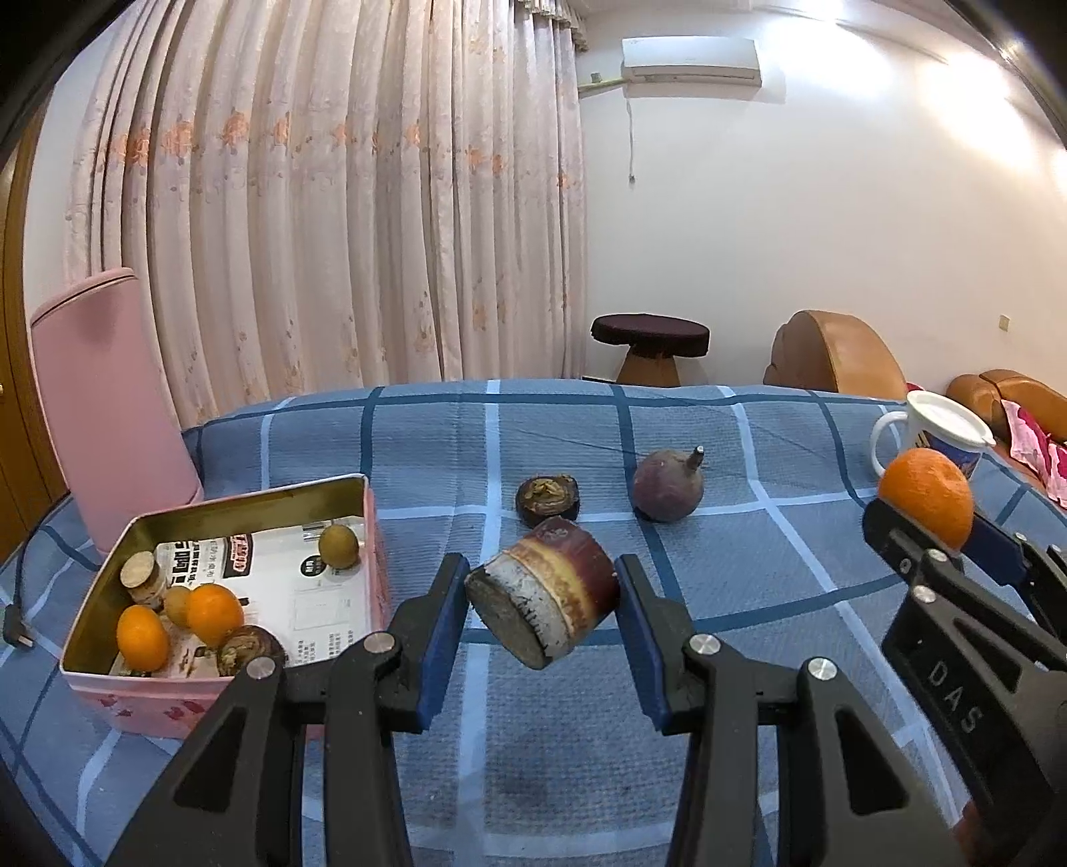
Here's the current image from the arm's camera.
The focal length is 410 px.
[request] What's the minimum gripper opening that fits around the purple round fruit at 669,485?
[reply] 5 cm
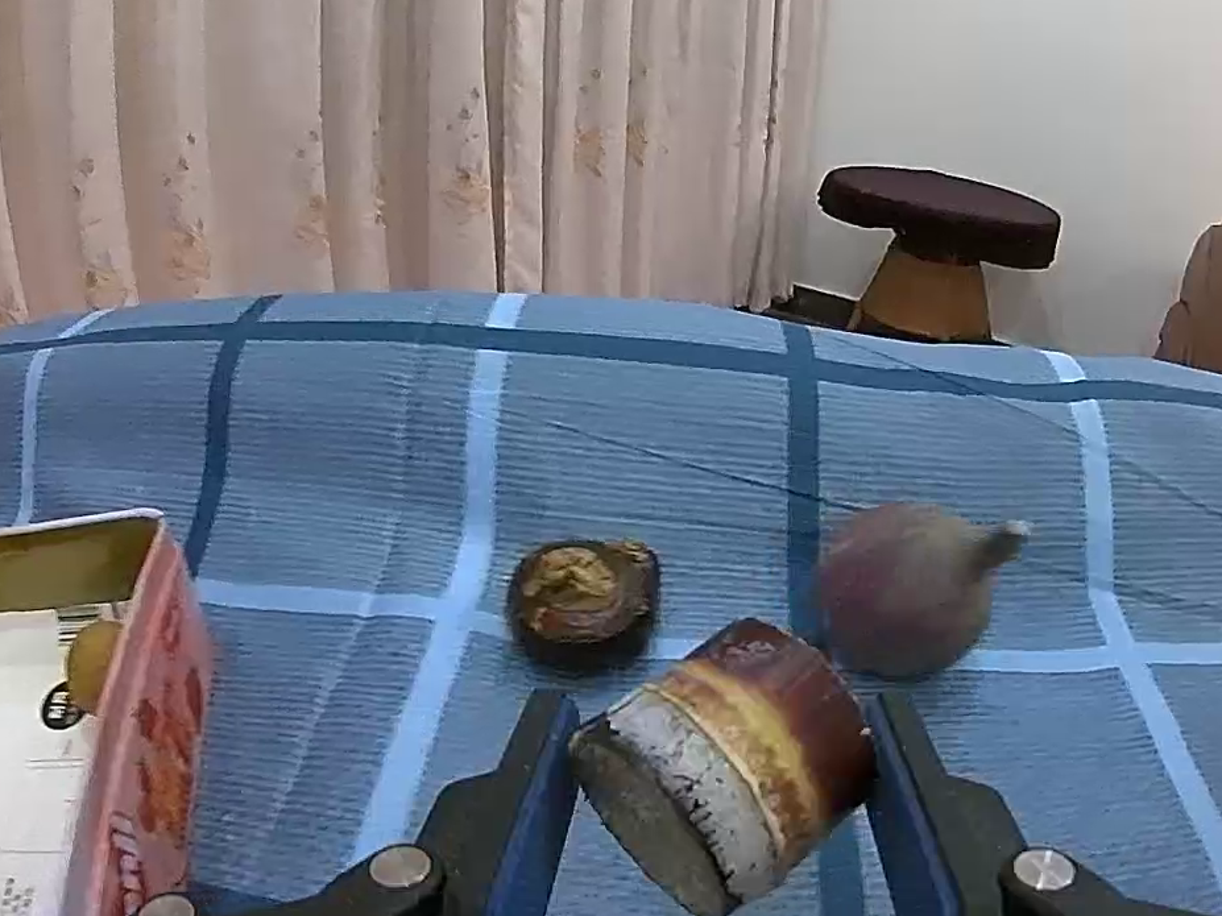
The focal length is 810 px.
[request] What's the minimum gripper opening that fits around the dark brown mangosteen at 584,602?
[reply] 4 cm
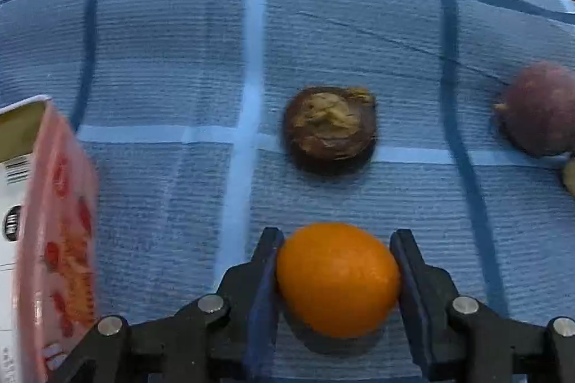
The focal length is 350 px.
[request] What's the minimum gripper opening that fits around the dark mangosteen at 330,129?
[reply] 4 cm
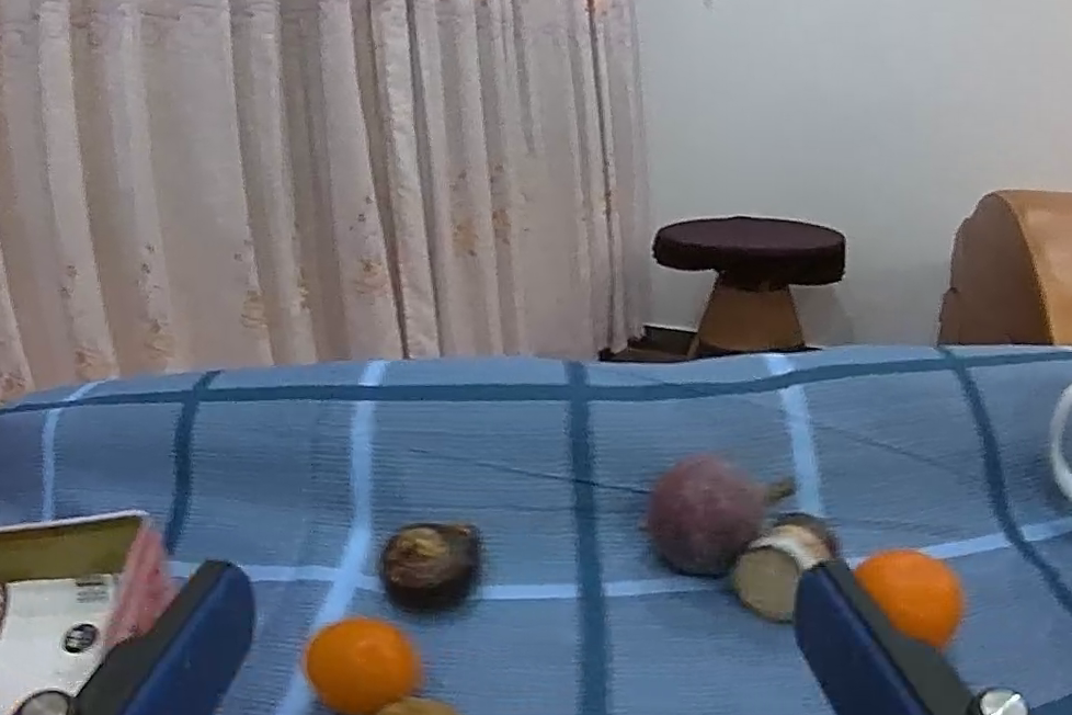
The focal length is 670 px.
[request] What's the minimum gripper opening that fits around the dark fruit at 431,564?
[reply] 4 cm
